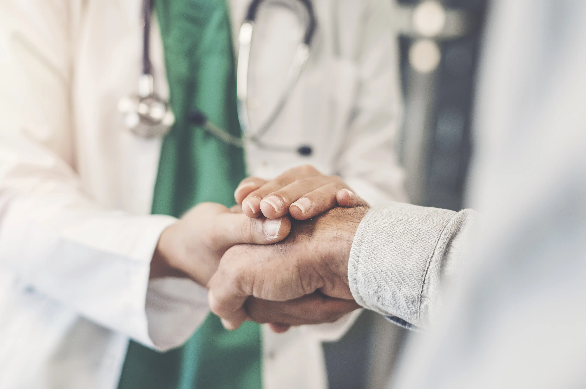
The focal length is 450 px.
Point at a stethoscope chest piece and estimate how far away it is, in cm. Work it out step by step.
Position in the image: (146, 111)
Edge pixels: (140, 76), (159, 135)
Size in the image = √((159 - 140)² + (135 - 76)²) = 62 px
Physical size ≈ 7.0 cm
Distance from the camera = focal length × physical size / size in the image = 450 × 7.0 / 62 = 50.8 cm
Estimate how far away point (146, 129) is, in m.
0.516
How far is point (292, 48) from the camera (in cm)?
61.4
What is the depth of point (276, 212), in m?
0.349
